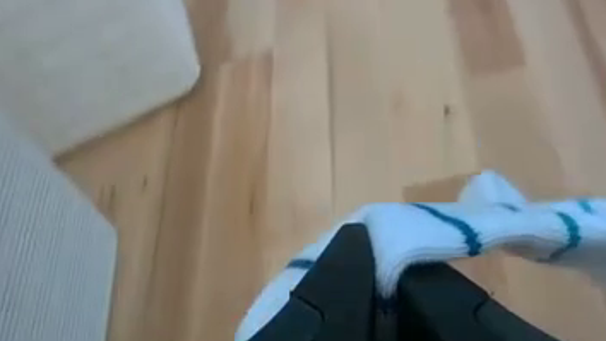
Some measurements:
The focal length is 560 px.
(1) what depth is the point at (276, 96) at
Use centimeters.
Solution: Roughly 40.5 cm
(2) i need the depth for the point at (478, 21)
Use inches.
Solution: Roughly 15.0 in
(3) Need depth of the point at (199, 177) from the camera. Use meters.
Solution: Roughly 0.386 m
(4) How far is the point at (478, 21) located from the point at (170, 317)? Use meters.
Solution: Roughly 0.281 m
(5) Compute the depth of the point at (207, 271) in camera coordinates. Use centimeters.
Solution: Roughly 34.2 cm
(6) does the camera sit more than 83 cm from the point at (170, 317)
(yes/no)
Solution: No
